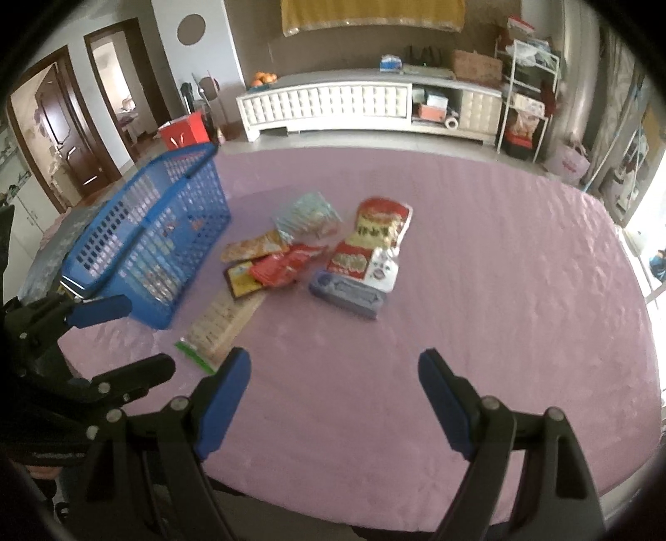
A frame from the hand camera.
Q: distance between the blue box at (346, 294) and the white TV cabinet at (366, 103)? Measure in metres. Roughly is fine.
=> Approx. 1.54 metres.
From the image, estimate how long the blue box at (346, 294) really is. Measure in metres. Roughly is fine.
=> Approx. 0.08 metres.
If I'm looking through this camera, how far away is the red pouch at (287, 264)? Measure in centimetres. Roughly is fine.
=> Approx. 30 centimetres.
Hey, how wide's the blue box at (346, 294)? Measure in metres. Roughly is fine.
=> Approx. 0.03 metres.
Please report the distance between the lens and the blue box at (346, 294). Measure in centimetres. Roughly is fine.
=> Approx. 26 centimetres.
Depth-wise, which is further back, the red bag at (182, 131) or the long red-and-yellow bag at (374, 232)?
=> The red bag.
